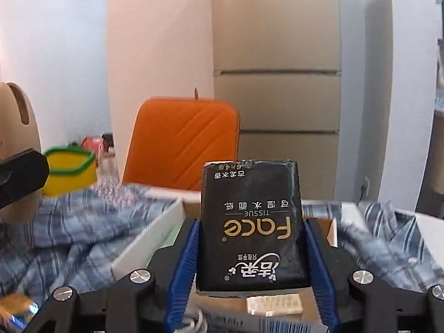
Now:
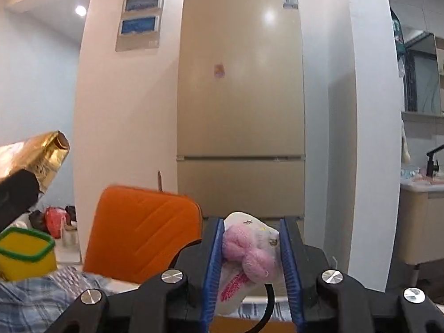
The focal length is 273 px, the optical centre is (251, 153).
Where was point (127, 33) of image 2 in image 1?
out of view
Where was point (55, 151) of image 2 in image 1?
moved
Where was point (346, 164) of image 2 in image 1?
[381, 84]
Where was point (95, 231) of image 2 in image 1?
[134, 144]
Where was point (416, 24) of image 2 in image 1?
out of view
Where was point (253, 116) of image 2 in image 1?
[289, 31]
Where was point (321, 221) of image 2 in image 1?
[355, 140]
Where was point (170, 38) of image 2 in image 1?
out of view
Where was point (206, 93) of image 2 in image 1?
[241, 9]
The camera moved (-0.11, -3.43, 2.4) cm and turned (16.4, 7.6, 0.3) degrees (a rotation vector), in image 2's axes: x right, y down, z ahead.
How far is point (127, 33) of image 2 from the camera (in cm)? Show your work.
Match in image 1: out of view, so can't triangulate
Estimated depth ≈ 157.3 cm
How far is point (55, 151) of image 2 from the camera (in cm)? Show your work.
Match in image 1: it moved, so can't triangulate
Estimated depth ≈ 12.8 cm
